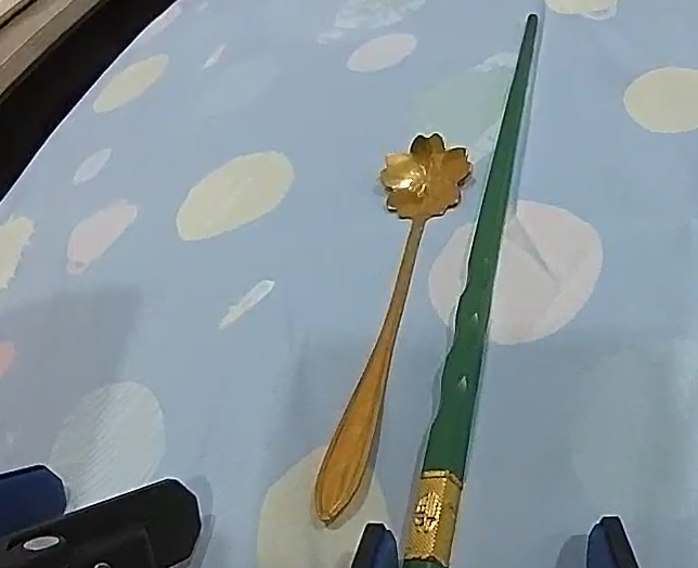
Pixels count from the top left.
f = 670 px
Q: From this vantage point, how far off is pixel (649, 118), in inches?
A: 7.5 inches
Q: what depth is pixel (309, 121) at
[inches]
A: 10.3 inches
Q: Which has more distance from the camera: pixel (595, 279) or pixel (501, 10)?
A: Pixel (501, 10)
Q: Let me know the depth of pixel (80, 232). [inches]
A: 11.0 inches
